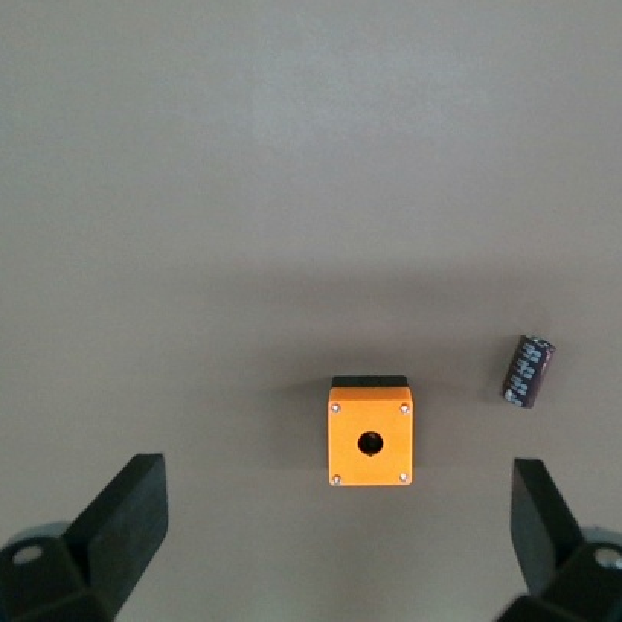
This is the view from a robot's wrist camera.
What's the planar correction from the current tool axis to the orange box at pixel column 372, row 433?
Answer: right: 0.5 cm, then down: 13.5 cm
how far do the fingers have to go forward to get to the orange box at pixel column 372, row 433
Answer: 34.2 cm
